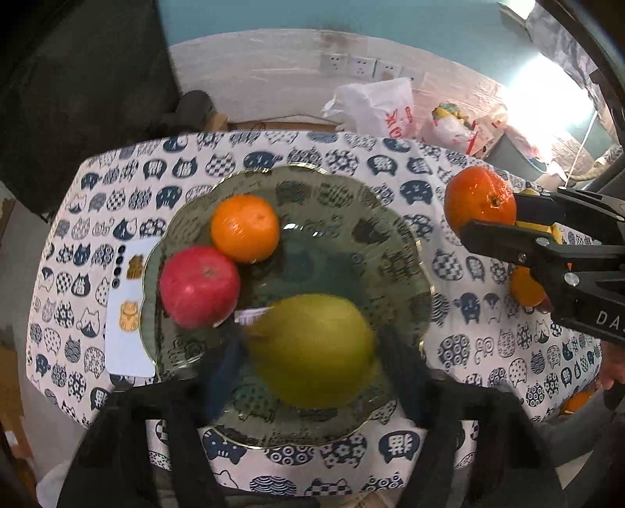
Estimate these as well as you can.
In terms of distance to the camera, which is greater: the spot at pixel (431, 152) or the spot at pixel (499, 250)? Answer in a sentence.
Of the two, the spot at pixel (431, 152) and the spot at pixel (499, 250), the farther is the spot at pixel (431, 152).
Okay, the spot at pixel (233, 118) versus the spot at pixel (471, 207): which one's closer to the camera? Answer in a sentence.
The spot at pixel (233, 118) and the spot at pixel (471, 207) differ in depth, and the closer of them is the spot at pixel (471, 207).
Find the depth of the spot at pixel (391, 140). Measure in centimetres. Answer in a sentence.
Measured from the camera, the spot at pixel (391, 140) is 28.4 cm away.
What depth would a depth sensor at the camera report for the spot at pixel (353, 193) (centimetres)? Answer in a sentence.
The z-distance from the camera to the spot at pixel (353, 193) is 23.4 cm.
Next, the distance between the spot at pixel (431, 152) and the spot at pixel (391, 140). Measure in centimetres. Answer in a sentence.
A string stretched from the spot at pixel (431, 152) to the spot at pixel (391, 140) would measure 6.3 cm.
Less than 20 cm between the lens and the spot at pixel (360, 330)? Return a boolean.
true
